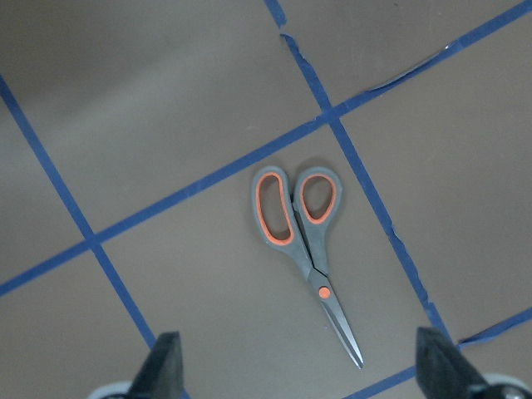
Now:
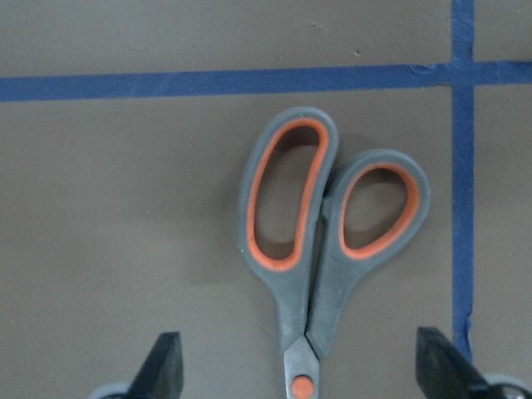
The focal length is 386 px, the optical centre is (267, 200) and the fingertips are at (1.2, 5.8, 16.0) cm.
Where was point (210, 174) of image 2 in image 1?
[237, 215]
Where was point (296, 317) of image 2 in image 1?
[305, 261]
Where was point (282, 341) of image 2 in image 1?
[305, 275]
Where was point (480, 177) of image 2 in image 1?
[363, 157]
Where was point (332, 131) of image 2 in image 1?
[281, 173]
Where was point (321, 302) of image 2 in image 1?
[313, 249]
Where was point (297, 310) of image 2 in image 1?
[304, 258]
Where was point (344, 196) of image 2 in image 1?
[300, 198]
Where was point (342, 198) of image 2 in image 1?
[299, 199]
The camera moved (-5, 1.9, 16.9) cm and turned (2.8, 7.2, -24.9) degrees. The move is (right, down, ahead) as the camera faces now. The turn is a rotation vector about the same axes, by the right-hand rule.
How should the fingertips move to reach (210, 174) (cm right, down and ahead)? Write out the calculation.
Same point in image 1: (237, 215)
Lens distortion: small
With the camera's turn undone = (237, 215) rotated by (-2.8, -7.2, 24.9) degrees = (181, 209)
Parallax in y = 209 - 174 = 35 px
Pixels from centre = 209 - 200 = 9 px
Depth = (focal length * move down - pixels from centre * move ahead) / parallax = (386 * 1.9 - 9 * 16.9) / 35 = (733.4 - 152.1) / 35 = 581.3 / 35 = 16.6 cm
Right of the camera = (x - centre x) * depth / focal length = (210 - 267) * 16.6 / 386 = -2.5 cm
Down from the camera = (y - centre y) * depth / focal length = (174 - 200) * 16.6 / 386 = -1.1 cm
Offset = (right, down, depth) - fingertips = (-2.5, -1.1, 16.6) - (1.2, 5.8, 16.0) = (-3.7, -6.9, 0.6) cm
Would the fingertips close on that exact spot? no
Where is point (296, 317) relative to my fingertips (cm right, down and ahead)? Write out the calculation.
Same point in image 1: (305, 261)
Lens distortion: small
With the camera's turn undone = (305, 261) rotated by (-2.8, -7.2, 24.9) degrees = (224, 280)
Parallax in x = 224 - 296 = -72 px
Pixels from centre = 224 - 267 = -43 px
Depth = (focal length * move right - pixels from centre * move ahead) / parallax = (386 * (-5) - (-43) * 16.9) / (-72) = (-1930 - (-726.7)) / (-72) = -1203.3 / (-72) = 16.7 cm
Right of the camera = (x - centre x) * depth / focal length = (296 - 267) * 16.7 / 386 = 1.3 cm
Down from the camera = (y - centre y) * depth / focal length = (317 - 200) * 16.7 / 386 = 5.1 cm
Offset = (right, down, depth) - fingertips = (1.3, 5.1, 16.7) - (1.2, 5.8, 16.0) = (0.1, -0.7, 0.7) cm
Would the fingertips close on that exact spot? maybe
